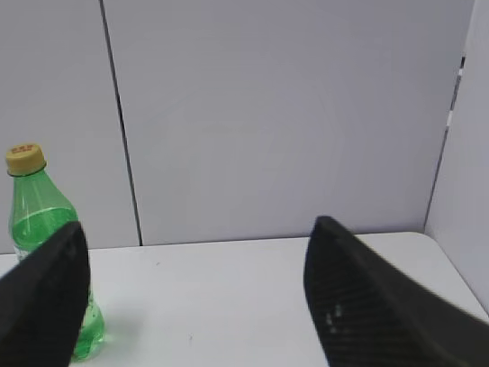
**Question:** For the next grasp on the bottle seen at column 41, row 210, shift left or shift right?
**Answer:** left

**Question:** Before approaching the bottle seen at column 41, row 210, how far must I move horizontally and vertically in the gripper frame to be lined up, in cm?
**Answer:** 12.3 centimeters to the left, 10.8 centimeters down

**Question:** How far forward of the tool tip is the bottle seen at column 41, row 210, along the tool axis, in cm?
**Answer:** about 21.4 centimeters

